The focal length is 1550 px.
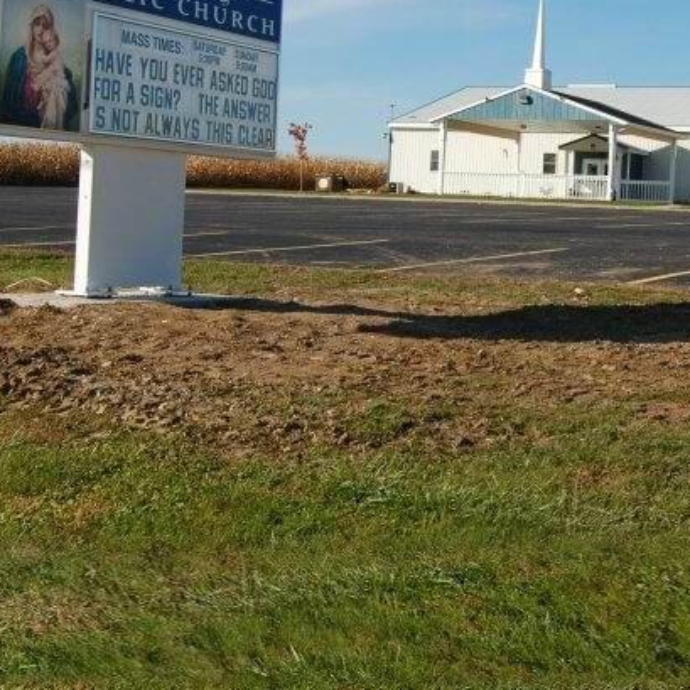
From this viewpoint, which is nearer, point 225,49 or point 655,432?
point 655,432

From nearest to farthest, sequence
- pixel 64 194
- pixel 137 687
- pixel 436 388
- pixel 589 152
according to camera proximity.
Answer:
pixel 137 687 → pixel 436 388 → pixel 64 194 → pixel 589 152

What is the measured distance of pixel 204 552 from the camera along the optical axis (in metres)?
5.43

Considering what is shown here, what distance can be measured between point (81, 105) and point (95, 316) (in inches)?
53.0

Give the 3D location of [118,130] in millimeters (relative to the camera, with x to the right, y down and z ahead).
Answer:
(-1447, -1372, 9912)

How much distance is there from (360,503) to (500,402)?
4.75 ft

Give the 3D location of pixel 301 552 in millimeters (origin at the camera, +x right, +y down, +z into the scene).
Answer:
(-151, 717, 5389)

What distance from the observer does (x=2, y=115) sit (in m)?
8.95

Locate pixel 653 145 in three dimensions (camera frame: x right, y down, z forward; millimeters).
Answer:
(12110, -7804, 59963)

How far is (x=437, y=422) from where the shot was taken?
22.3 ft

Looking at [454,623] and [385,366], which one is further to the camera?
[385,366]

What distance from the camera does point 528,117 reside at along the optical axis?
53528 millimetres

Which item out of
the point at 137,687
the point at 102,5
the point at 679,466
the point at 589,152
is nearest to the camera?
the point at 137,687

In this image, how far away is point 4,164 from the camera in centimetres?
5679

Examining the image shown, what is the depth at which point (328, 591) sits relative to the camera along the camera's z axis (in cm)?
494

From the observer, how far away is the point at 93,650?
177 inches

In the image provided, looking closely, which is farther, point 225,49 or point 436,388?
point 225,49

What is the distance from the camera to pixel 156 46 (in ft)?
33.2

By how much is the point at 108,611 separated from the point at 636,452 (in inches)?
95.7

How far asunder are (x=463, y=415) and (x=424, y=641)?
246cm

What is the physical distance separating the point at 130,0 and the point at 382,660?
6443mm

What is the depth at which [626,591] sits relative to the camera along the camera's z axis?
487cm

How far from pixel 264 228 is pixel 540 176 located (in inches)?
1342
